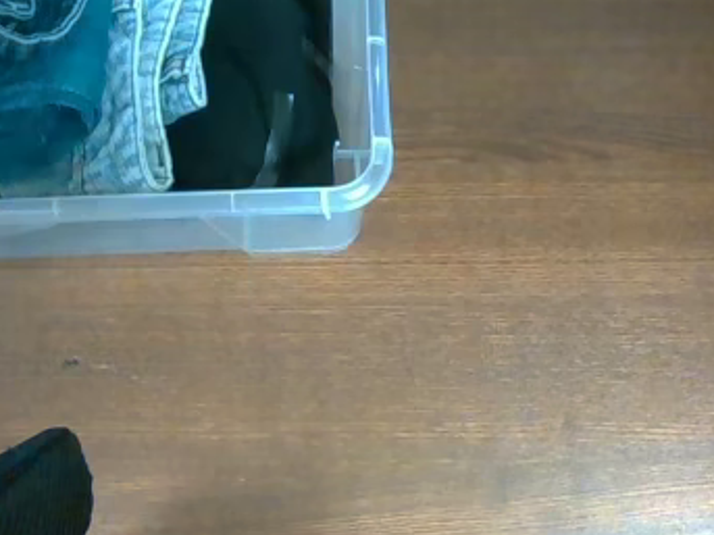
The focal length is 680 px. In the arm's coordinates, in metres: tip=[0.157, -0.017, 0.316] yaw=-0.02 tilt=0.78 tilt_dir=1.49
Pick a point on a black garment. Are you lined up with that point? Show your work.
Black garment: at (259, 138)
Spot straight below the gripper: (377, 465)
Gap right in the image ≈ -0.071 m
Gap up in the image ≈ 0.172 m
Image right, in the arm's axes = (cos(yaw), sin(yaw)) = (cos(-0.02), sin(-0.02)) = (1.000, -0.020)
Image up, in the arm's axes = (-sin(yaw), cos(yaw)) = (0.020, 1.000)
Move = gap right × image right + gap up × image up = -0.071 × (1.000, -0.020) + 0.172 × (0.020, 1.000) = (-0.068, 0.173) m
New position = tip + move = (0.157, -0.017) + (-0.068, 0.173) = (0.089, 0.156) m
Length of the move = √((-0.068)² + 0.173²) = 0.186 m
Lined up (within 0.02 m)? 0.186 ≥ 0.02, so no
